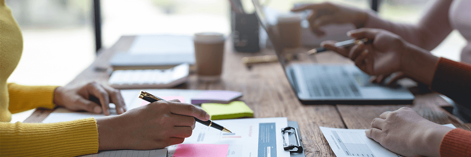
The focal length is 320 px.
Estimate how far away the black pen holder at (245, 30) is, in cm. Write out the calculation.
Endpoints: (245, 13), (245, 52)
True size ≈ 19.5 cm
Apparent size = 52 − 13 = 39 px
Distance from the camera = focal length × true size ÷ apparent size = 320 × 19.5 ÷ 39 = 160.0 cm
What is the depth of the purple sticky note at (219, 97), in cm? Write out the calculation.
Endpoints: (191, 98), (241, 96)
True size ≈ 13.9 cm
Apparent size = √((241 − 191)² + (98 − 96)²) = 50 px
Distance from the camera = focal length × true size ÷ apparent size = 320 × 13.9 ÷ 50 = 89.0 cm
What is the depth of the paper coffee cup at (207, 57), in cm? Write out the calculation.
Endpoints: (209, 32), (209, 81)
True size ≈ 16.9 cm
Apparent size = 81 − 32 = 49 px
Distance from the camera = focal length × true size ÷ apparent size = 320 × 16.9 ÷ 49 = 110.4 cm
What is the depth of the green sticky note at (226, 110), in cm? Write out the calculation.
Endpoints: (206, 111), (251, 109)
True size ≈ 11.0 cm
Apparent size = √((251 − 206)² + (111 − 109)²) = 45 px
Distance from the camera = focal length × true size ÷ apparent size = 320 × 11.0 ÷ 45 = 78.2 cm
